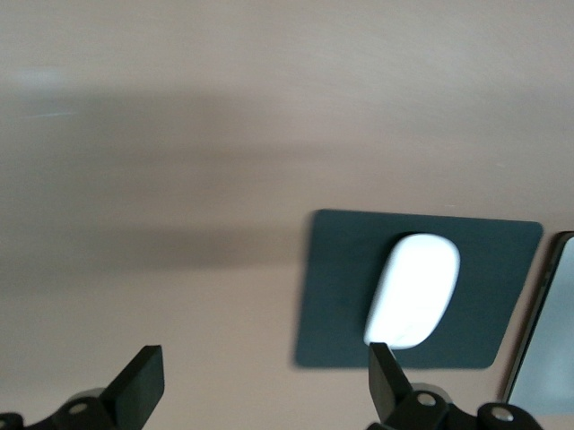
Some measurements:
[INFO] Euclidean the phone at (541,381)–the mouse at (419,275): 214 millimetres
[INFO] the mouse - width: 63 millimetres
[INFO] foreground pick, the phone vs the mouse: the mouse
